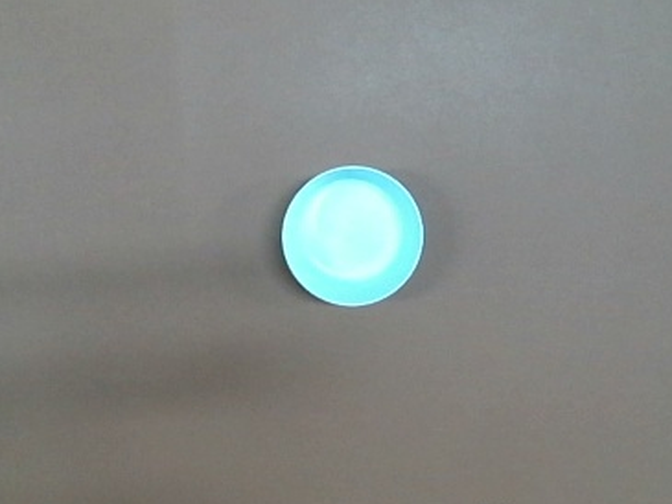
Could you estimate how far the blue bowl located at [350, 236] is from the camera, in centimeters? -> 63.3
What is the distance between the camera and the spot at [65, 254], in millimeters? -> 644
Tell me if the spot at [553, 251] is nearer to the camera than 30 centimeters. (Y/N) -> N
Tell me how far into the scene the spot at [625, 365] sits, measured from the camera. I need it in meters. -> 0.670
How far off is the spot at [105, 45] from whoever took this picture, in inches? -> 24.1
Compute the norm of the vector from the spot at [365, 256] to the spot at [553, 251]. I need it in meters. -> 0.171
